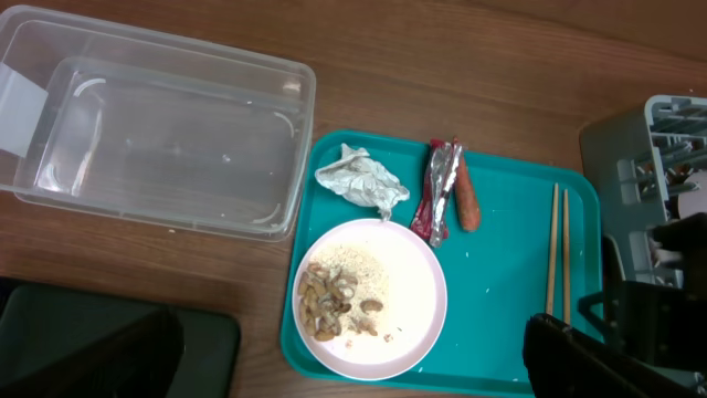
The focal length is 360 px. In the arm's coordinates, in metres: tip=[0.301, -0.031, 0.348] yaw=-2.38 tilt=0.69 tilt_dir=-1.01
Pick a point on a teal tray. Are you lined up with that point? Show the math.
Teal tray: pixel (494, 258)
Where the gripper would land if lowered vertically: (305, 290)
Offset right in the image: about 0.249 m
Offset up in the image: about 0.042 m
Image right, in the arm's axes = (cos(yaw), sin(yaw)) = (cos(-2.38), sin(-2.38)) = (-0.724, -0.690)
Image up, in the arm's axes = (-sin(yaw), cos(yaw)) = (0.690, -0.724)
Move = offset right * image right + offset up * image up = 0.249 * (-0.724, -0.690) + 0.042 * (0.690, -0.724) = (-0.151, -0.202) m
Goal = tip + move = (0.301, -0.031) + (-0.151, -0.202) = (0.150, -0.233) m
Length of the move = sqrt((-0.151)^2 + (-0.202)^2) = 0.252 m
Lined up (within 0.02 m)? 0.252 >= 0.02, so no
